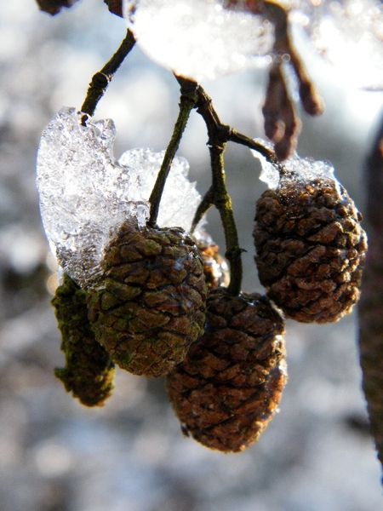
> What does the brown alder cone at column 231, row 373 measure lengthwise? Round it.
2 cm.
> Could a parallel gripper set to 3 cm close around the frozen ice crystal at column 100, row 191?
Yes.
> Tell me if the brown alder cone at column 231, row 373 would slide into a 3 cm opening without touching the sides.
Yes.
